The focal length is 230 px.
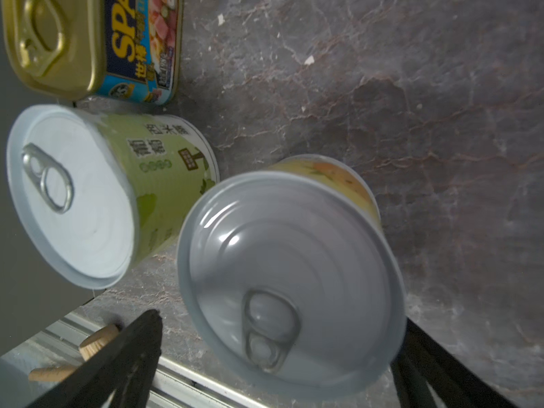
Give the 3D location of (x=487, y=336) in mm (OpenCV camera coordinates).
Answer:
(106, 61, 115)

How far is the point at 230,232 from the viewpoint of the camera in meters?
0.073

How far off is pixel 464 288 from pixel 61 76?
0.682 ft

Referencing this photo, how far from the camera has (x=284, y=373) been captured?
0.082 metres

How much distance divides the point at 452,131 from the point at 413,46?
3.8cm

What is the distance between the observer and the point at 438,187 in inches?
4.14

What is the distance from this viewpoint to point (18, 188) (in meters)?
0.107

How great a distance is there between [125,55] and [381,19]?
114mm

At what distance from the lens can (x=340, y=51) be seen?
10.4cm

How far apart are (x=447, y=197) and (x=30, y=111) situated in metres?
0.180

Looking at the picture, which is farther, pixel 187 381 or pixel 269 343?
pixel 187 381

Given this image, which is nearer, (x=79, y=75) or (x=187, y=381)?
(x=79, y=75)

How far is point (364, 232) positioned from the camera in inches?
2.41

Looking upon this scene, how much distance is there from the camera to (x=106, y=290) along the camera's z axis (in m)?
0.208

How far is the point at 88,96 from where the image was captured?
0.096 m

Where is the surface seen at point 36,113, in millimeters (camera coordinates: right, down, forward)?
(-95, -34, 91)

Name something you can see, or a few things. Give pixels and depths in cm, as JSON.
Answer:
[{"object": "yellow-labelled can", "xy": [291, 282], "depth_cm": 7.0}, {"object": "gold tin", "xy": [57, 46], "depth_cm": 9.3}, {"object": "green can", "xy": [93, 190], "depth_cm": 9.2}]
